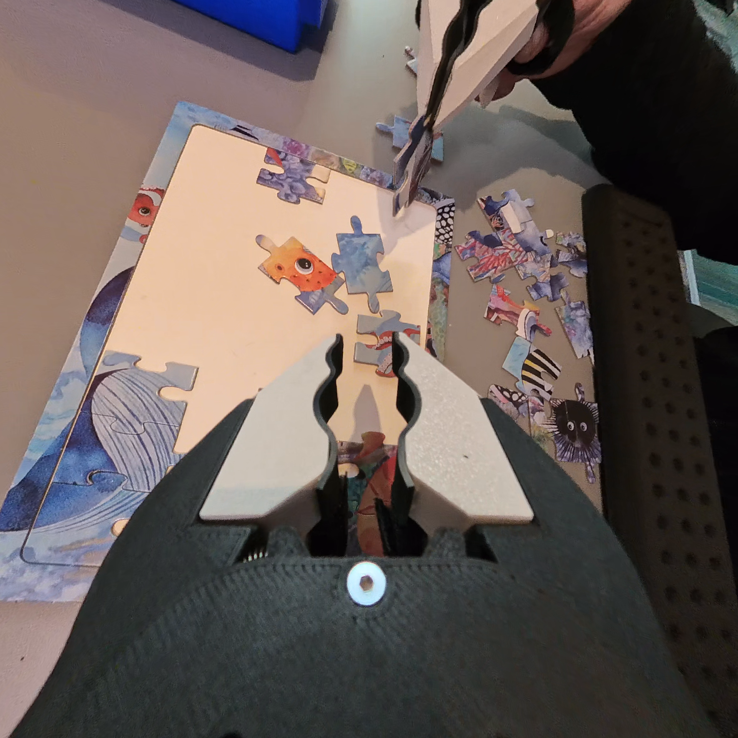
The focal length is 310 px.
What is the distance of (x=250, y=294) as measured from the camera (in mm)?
198

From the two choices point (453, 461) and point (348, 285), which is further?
point (348, 285)

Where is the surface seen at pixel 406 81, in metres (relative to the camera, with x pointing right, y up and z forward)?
(0.034, 0.264, 0.284)

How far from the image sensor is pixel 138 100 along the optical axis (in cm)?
20.9

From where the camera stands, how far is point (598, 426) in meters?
0.249

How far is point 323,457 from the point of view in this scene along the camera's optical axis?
7.5 cm

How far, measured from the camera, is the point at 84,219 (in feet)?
0.596

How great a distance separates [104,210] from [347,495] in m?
0.225

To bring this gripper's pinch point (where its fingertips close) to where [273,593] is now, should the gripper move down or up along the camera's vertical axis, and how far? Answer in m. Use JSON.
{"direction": "down", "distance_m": 0.050}

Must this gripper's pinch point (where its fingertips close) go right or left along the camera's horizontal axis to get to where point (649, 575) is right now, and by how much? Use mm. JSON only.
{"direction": "right", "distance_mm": 186}

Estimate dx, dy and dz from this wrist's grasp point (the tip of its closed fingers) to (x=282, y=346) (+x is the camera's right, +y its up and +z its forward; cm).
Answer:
(-5.5, -0.2, 4.4)

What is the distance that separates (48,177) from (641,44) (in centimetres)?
41.9

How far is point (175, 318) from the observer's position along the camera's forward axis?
182mm

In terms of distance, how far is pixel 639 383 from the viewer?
245 millimetres

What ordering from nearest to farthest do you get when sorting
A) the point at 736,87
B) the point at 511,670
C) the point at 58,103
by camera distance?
the point at 511,670 < the point at 58,103 < the point at 736,87

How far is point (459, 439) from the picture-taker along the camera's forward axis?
80 mm

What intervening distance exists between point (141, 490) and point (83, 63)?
27.8cm

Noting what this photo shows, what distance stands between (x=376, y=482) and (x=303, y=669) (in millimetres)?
153

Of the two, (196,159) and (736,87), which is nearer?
(196,159)

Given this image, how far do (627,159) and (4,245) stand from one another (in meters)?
0.481

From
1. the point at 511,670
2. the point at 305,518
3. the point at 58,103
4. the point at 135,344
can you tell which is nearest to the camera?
the point at 511,670

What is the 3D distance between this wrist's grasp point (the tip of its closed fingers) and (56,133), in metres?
0.233

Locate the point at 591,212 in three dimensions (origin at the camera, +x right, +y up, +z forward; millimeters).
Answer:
(215, 151, 299)

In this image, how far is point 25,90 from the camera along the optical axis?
19.0 cm

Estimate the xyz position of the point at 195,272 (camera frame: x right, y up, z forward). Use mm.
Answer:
(-107, 60, 192)

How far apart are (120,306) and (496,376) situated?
24.8 centimetres

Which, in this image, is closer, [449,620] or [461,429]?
[449,620]
